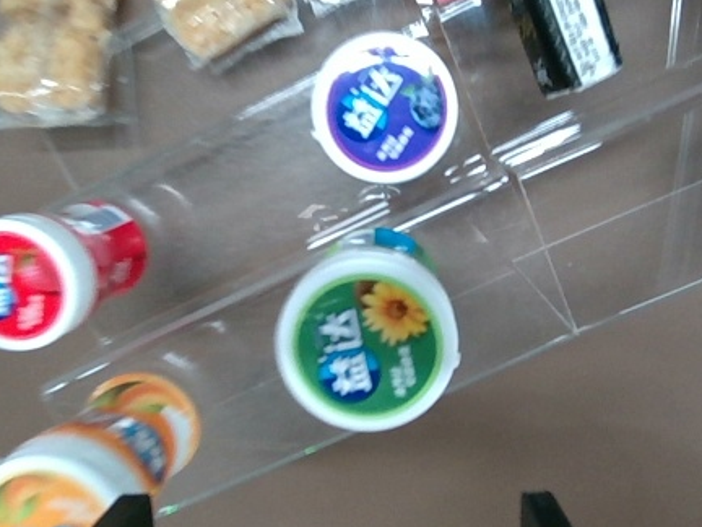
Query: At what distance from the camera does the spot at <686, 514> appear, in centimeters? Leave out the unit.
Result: 43.2
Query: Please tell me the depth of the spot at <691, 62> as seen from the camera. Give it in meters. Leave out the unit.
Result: 0.377
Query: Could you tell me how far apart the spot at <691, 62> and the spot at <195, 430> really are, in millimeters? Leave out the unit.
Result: 355
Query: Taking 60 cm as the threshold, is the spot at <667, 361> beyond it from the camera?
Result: No.
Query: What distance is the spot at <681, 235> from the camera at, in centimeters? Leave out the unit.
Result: 39.6
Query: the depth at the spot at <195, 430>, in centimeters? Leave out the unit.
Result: 28.3
